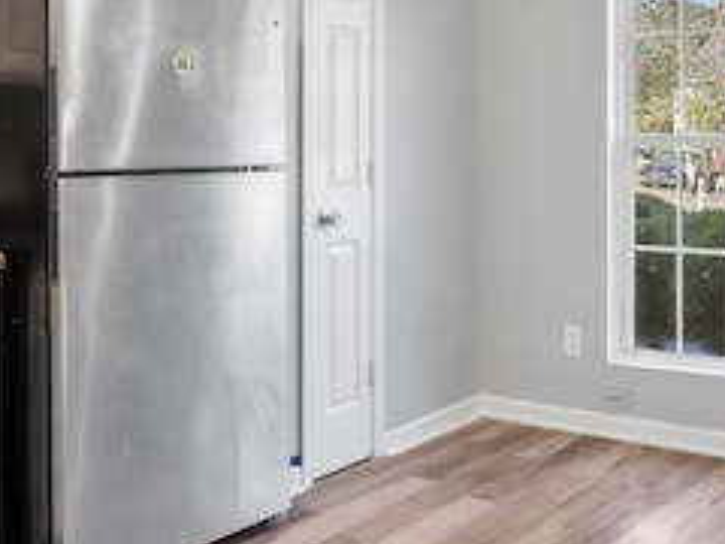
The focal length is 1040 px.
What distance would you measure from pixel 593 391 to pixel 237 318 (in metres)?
1.73

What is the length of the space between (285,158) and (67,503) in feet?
4.06

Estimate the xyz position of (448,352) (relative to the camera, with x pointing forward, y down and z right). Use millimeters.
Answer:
(4591, 344, 385)

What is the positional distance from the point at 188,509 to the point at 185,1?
1.49 metres

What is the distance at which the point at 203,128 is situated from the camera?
3.24m

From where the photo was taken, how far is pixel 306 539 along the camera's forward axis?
3.45 meters

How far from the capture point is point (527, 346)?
15.1 feet

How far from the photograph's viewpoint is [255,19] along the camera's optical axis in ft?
11.0

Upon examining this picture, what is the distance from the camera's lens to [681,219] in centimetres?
415

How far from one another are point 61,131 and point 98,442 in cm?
85

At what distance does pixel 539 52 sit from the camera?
4.42 meters

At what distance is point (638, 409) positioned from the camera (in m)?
4.26

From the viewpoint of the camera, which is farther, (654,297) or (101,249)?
(654,297)

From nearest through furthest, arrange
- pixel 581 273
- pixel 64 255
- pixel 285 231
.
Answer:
pixel 64 255
pixel 285 231
pixel 581 273

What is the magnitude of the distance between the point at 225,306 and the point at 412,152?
130cm

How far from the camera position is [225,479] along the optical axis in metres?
3.39

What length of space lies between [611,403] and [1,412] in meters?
2.33

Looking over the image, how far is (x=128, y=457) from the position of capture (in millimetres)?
3157

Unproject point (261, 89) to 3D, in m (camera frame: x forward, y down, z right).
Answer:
(3.38, -0.58, -0.31)

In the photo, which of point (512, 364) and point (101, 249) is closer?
point (101, 249)

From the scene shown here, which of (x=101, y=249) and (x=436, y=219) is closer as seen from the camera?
(x=101, y=249)

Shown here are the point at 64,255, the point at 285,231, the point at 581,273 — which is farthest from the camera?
the point at 581,273

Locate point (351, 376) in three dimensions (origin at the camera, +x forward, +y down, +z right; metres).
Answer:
(4.11, 0.39, -0.02)
